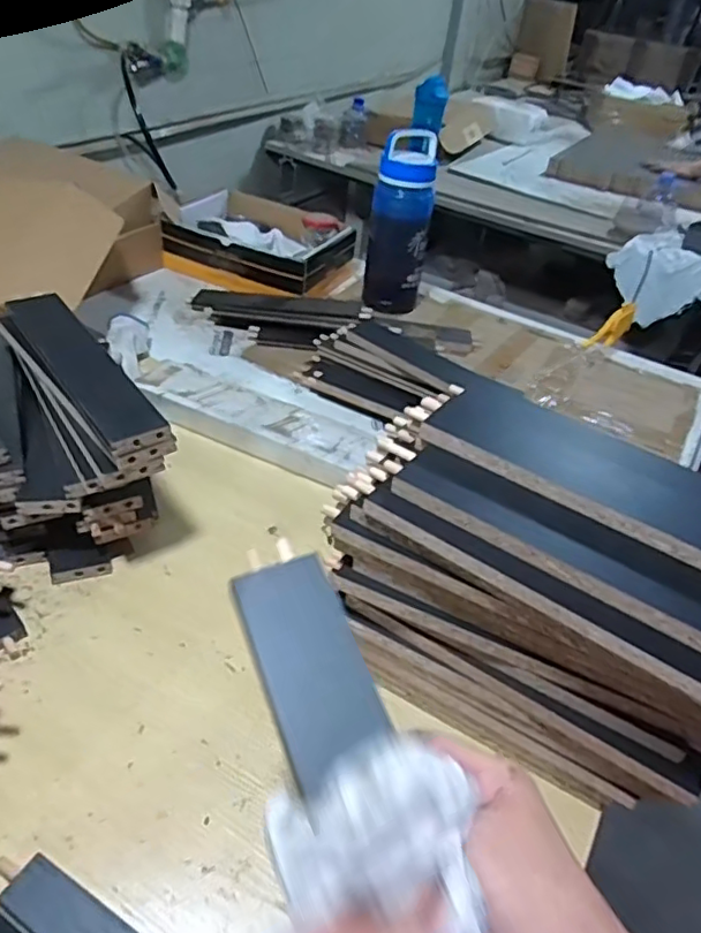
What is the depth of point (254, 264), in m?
1.216
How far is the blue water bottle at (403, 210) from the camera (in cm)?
115.5
